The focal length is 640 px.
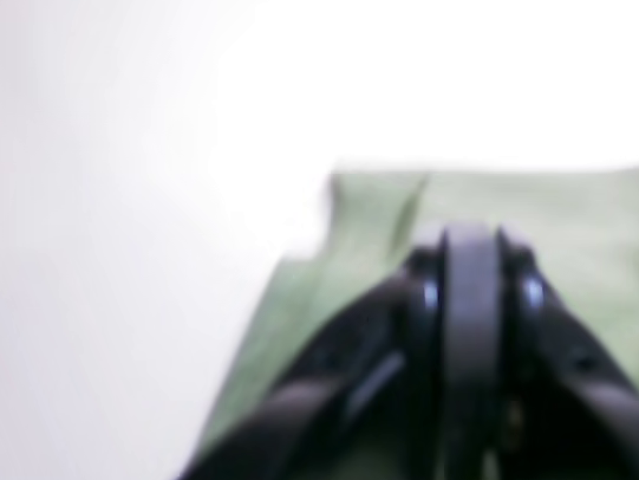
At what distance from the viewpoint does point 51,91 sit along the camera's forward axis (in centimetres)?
29.0

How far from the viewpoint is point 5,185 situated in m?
0.274

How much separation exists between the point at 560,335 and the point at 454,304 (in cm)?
1.8

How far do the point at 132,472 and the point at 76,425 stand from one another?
1.02 inches

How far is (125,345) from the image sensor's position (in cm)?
24.1

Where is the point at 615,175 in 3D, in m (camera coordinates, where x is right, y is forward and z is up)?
(0.118, 0.244, 0.027)

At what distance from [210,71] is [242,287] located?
0.317ft

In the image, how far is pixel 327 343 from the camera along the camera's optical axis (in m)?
0.091

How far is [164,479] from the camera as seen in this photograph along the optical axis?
8.63 inches

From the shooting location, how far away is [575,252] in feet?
0.758

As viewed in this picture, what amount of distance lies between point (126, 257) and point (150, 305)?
0.022 m

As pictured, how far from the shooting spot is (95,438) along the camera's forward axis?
0.750 ft

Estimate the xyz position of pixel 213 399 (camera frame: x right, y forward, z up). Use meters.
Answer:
(-0.035, 0.228, -0.055)

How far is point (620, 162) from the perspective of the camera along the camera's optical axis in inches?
9.66

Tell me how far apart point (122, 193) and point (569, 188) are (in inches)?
6.78

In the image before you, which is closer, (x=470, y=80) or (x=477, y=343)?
(x=477, y=343)

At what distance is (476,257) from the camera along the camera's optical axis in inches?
4.04

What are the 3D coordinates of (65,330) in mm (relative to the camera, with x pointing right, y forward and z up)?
(-86, 246, -33)

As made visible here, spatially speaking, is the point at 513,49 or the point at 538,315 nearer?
the point at 538,315

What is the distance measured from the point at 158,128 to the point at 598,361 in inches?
8.96
